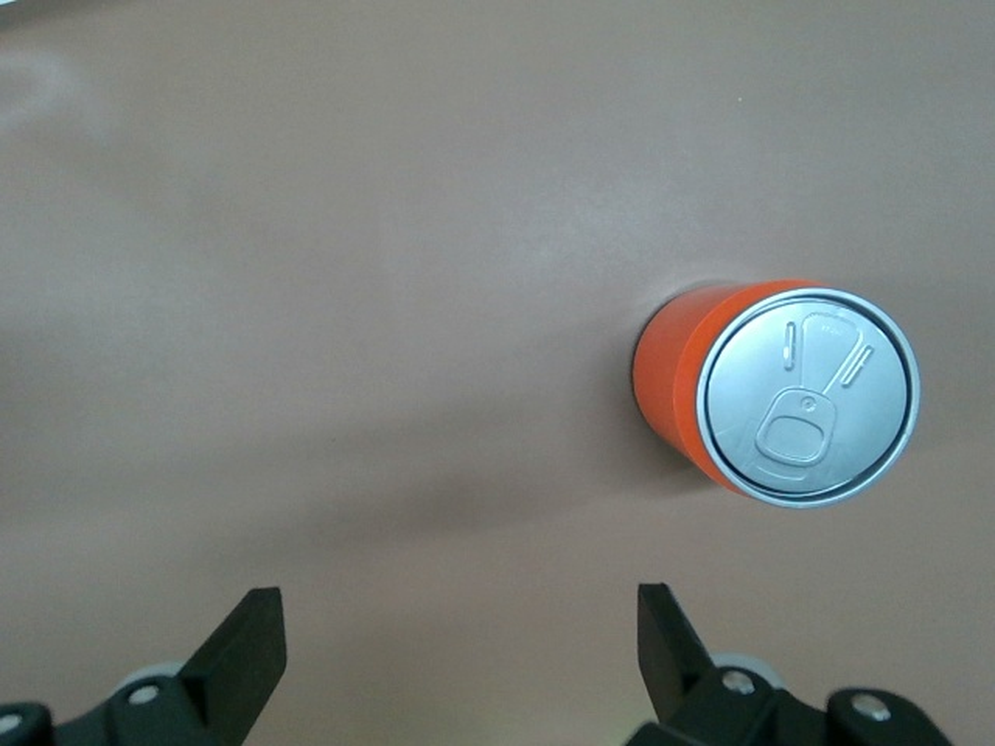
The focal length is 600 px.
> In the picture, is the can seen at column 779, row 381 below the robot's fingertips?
no
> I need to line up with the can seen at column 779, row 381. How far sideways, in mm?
219 mm right
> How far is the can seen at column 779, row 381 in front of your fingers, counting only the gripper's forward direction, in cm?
28.1 cm
